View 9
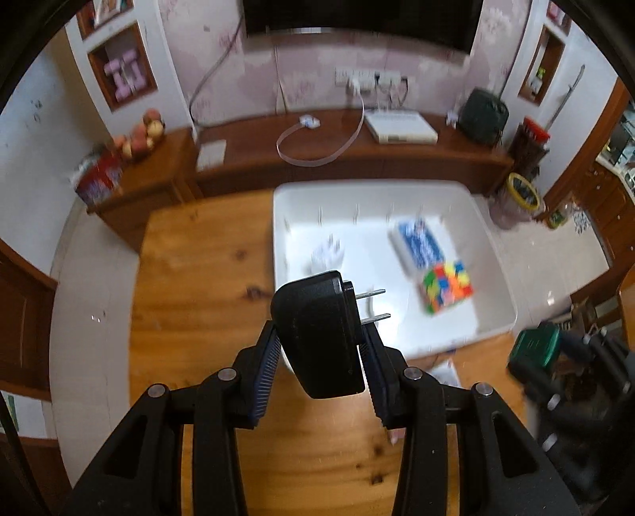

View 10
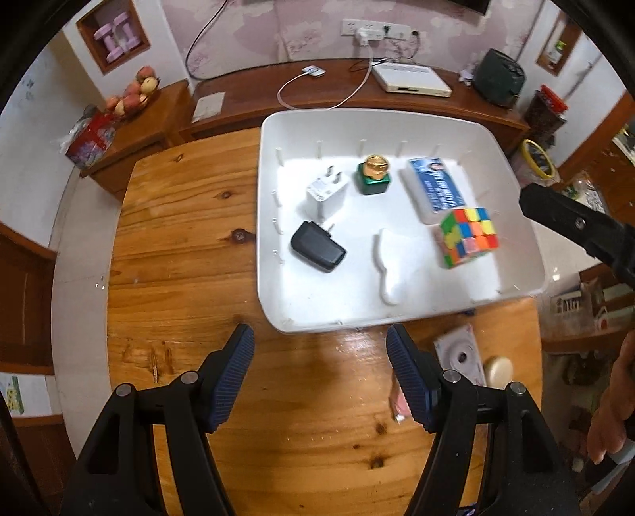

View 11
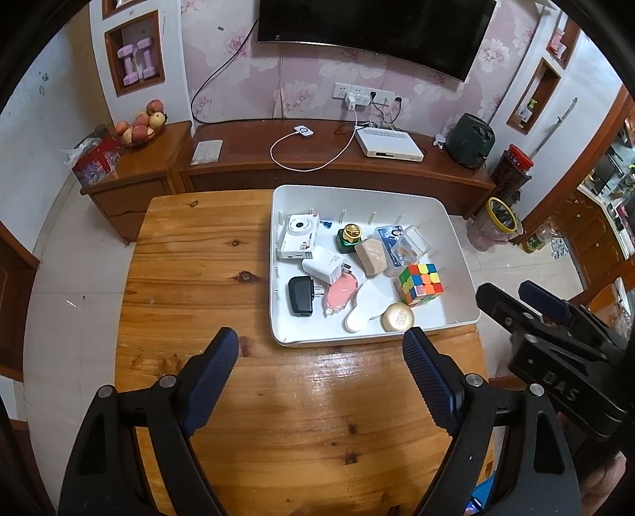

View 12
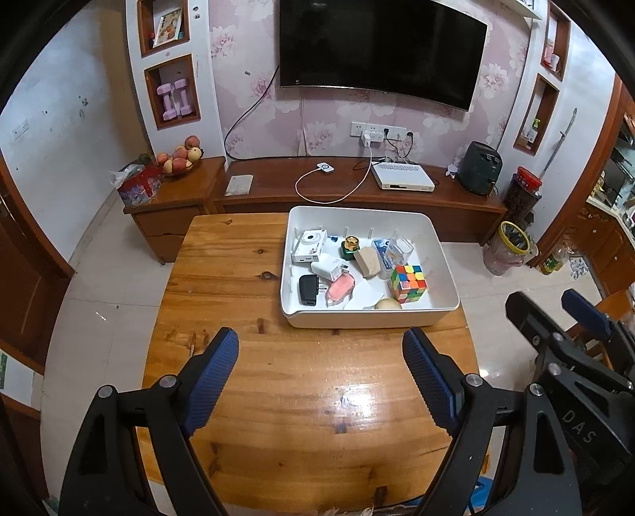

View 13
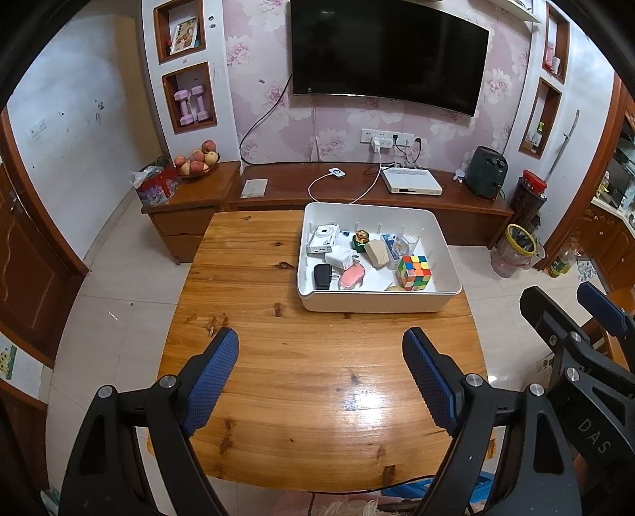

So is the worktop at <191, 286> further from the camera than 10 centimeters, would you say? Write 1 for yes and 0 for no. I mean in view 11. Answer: 1
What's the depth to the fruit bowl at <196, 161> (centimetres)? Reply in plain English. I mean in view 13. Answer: The fruit bowl at <196, 161> sits about 103.5 centimeters away.
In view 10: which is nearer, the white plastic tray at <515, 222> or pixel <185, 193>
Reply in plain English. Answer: That's the white plastic tray at <515, 222>.
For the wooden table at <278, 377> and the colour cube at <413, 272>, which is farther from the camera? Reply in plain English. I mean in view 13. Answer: My answer is the colour cube.
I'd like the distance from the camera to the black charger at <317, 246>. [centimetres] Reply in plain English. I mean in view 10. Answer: Maybe 25.6 centimeters.
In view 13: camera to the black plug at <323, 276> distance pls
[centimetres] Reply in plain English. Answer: The camera is 48.6 centimeters from the black plug at <323, 276>.
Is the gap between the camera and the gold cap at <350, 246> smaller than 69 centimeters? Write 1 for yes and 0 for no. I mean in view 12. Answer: 1
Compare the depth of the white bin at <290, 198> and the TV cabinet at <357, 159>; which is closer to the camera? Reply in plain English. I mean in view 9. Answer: The white bin is nearer.
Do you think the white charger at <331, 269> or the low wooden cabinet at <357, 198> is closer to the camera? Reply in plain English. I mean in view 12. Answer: Closer: the white charger
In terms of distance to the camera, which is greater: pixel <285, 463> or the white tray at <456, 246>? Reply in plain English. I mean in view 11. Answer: The white tray at <456, 246> is further.
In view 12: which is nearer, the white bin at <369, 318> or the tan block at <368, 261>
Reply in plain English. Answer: The white bin is closest.
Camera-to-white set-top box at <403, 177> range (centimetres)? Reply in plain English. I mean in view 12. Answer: It's 117.6 centimeters away.
